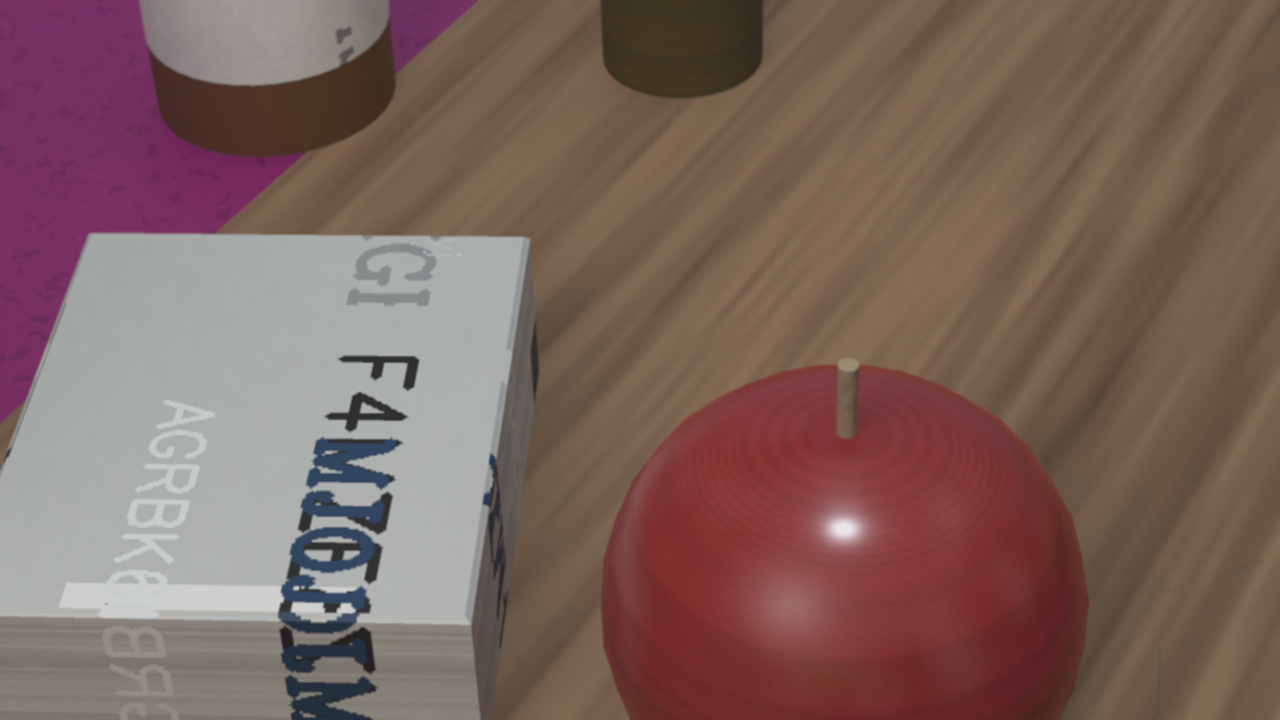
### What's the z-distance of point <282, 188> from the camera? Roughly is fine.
About 452 mm from the camera.

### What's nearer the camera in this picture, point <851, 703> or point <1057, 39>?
Point <851, 703> sits closer.

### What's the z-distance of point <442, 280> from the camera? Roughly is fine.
384 mm from the camera.

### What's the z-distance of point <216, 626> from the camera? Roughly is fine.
331 mm from the camera.

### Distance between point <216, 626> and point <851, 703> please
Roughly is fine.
~84 mm

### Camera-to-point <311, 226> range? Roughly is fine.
Depth: 443 mm.

